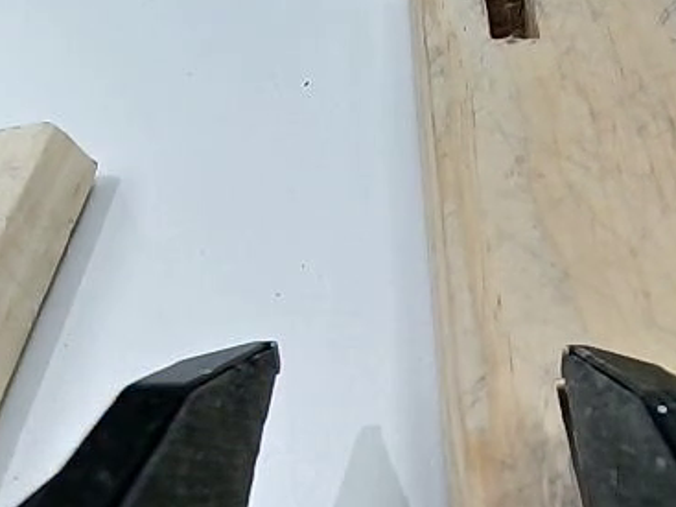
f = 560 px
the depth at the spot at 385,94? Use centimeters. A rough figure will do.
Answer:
Maybe 19 centimeters.
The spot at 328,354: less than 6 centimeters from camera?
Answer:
No
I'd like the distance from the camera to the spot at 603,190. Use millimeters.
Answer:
Roughly 122 millimeters from the viewpoint.
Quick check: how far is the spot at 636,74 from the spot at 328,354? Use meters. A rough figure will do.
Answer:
My estimate is 0.11 meters.
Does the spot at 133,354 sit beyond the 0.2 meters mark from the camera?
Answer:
No
